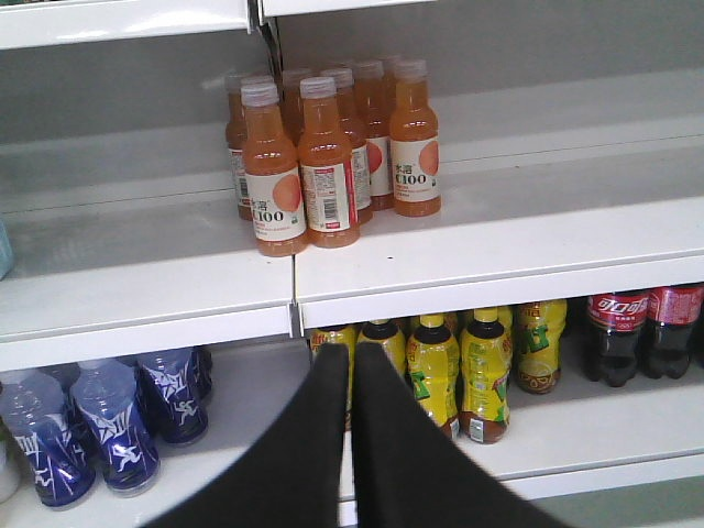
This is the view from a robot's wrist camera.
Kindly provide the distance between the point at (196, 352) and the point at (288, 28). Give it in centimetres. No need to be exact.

49

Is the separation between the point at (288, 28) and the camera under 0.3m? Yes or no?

no

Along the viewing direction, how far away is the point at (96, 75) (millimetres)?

773

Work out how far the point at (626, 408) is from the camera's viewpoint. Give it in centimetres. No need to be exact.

78

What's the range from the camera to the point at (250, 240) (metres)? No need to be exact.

0.71

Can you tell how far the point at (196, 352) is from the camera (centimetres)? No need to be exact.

81

